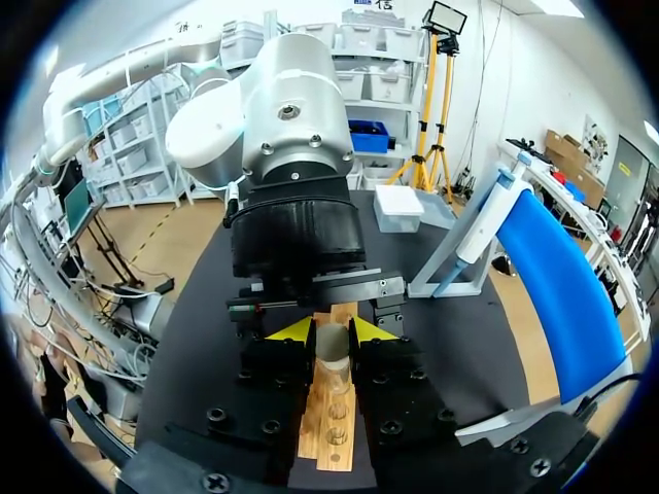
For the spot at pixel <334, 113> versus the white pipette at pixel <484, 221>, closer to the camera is the spot at pixel <334, 113>.
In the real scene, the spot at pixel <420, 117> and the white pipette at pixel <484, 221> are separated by 63 inches, point to point.
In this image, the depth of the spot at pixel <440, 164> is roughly 83 inches.
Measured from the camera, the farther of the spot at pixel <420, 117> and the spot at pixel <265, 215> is the spot at pixel <420, 117>.
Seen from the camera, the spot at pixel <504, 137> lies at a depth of 71 inches.
